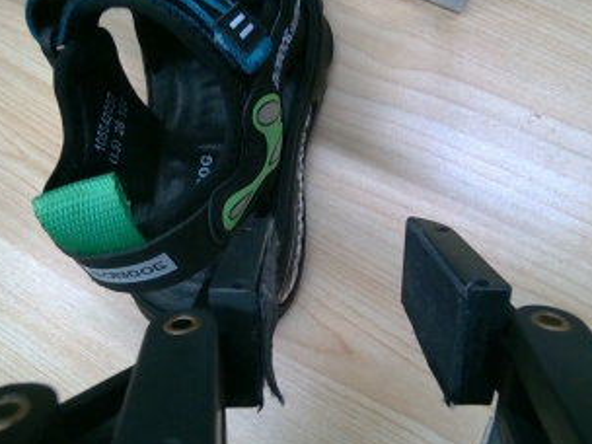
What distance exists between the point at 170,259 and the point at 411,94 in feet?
0.443

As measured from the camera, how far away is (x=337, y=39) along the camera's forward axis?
203mm

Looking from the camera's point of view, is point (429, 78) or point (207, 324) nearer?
point (207, 324)

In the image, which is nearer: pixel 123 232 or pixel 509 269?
pixel 123 232

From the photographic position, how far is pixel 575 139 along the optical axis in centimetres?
17.8

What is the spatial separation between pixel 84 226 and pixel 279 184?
0.075m

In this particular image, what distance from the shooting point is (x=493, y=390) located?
0.075m

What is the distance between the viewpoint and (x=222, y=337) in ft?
0.243

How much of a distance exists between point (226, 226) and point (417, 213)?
0.093m

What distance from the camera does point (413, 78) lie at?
0.634 ft

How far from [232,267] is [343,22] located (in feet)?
0.546

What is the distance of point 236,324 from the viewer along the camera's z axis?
7.3 cm

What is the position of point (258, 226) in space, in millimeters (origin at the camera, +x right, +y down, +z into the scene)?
(-10, 1, 118)

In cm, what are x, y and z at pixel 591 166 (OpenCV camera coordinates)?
(12.5, -2.4, 17.5)

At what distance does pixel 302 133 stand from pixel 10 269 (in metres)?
0.153

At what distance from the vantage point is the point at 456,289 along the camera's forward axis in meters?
0.073

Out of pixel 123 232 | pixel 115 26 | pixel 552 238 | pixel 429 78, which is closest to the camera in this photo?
pixel 123 232

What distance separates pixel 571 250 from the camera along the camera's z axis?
170 mm

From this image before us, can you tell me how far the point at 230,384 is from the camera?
7.6cm

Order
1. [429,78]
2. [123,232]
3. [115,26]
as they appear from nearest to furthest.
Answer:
[123,232] → [429,78] → [115,26]

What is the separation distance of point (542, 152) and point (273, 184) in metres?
0.118

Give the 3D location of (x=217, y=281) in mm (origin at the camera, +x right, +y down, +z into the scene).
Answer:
(-14, 11, 75)
